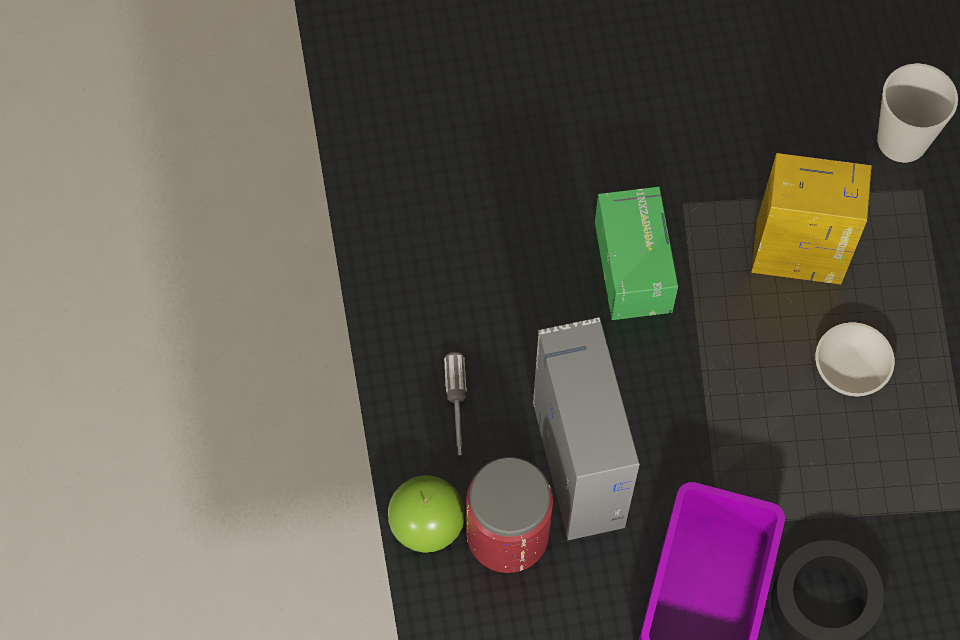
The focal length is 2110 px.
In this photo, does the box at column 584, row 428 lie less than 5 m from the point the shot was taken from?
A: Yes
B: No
A
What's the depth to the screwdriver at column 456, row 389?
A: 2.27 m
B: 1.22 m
A
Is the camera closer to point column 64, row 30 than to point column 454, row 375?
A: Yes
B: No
B
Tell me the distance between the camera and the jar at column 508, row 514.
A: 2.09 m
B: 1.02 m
A
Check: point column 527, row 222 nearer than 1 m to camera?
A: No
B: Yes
A
